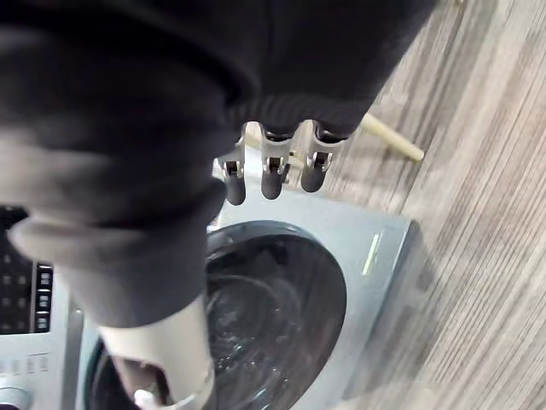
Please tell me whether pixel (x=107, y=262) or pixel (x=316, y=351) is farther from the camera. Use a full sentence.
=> Comparing pixel (x=316, y=351) and pixel (x=107, y=262), the more distant object is pixel (x=316, y=351).
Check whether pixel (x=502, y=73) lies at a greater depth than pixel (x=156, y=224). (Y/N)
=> Y.
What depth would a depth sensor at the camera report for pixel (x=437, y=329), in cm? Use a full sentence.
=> Along the camera's viewing axis, pixel (x=437, y=329) is 53 cm out.
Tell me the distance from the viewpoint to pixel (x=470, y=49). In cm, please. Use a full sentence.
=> The distance from the camera to pixel (x=470, y=49) is 54 cm.
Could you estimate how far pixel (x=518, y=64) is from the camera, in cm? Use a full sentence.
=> The camera is separated from pixel (x=518, y=64) by 47 cm.
